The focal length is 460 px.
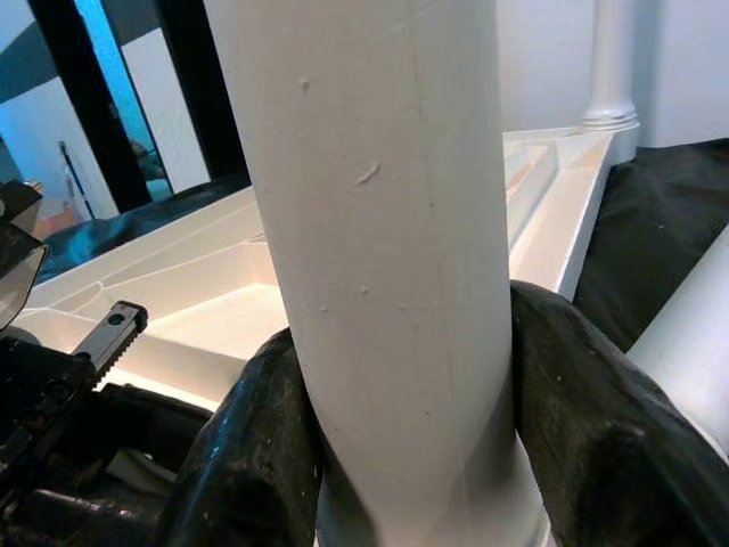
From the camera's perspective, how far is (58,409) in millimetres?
134

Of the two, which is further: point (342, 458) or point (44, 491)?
point (44, 491)

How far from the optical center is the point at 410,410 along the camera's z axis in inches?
2.56

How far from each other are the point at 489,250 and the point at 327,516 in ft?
0.176

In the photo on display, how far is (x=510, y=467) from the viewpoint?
0.076 metres

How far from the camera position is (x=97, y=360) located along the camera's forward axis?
153 mm

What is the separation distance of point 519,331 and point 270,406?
4.0 centimetres

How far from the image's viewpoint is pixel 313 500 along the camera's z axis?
0.232 ft

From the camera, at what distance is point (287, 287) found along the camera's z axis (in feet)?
0.216

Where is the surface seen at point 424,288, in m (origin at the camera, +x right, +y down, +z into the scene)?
(0.008, 0.003, 0.060)

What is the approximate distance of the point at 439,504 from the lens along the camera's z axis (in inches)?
2.83

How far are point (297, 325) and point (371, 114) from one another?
3.1 centimetres

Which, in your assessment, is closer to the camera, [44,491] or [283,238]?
[283,238]

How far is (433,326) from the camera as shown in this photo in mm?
62

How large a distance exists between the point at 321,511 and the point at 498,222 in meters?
0.057

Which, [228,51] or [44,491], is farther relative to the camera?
[44,491]

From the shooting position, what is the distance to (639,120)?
0.582 metres

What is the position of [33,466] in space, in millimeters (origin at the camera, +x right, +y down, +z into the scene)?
(-92, 55, 127)

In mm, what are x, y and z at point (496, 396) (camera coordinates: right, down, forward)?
(20, 20, 70)

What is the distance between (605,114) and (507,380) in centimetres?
60.3
